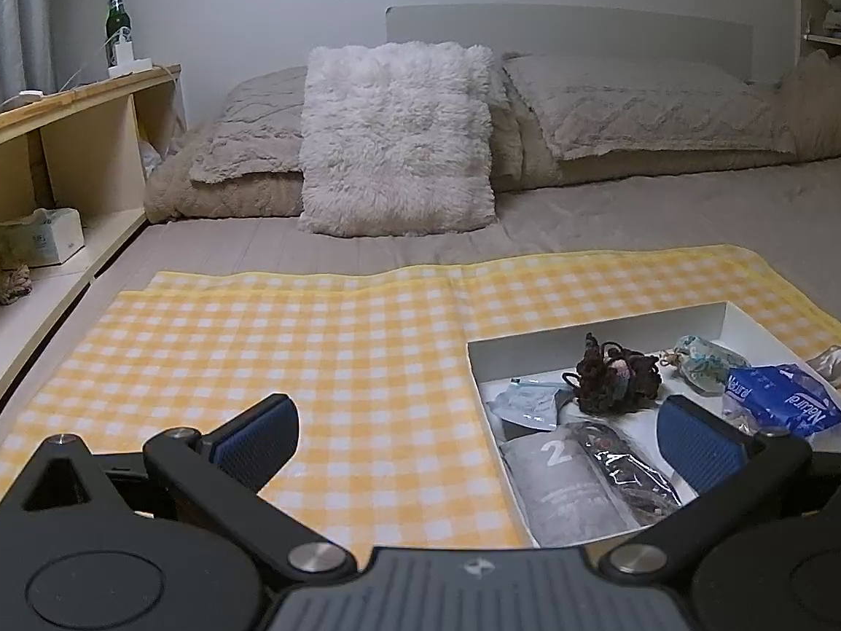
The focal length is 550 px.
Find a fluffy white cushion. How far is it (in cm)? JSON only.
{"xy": [399, 142], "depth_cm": 92.3}
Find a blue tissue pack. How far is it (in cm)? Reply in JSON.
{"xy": [785, 401], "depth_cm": 39.3}
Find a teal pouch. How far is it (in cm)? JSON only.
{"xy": [702, 361], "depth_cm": 50.0}
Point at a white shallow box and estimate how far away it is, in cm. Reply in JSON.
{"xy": [718, 312], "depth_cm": 59.2}
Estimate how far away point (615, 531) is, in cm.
34.4
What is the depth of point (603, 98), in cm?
116.6
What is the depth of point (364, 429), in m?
0.50
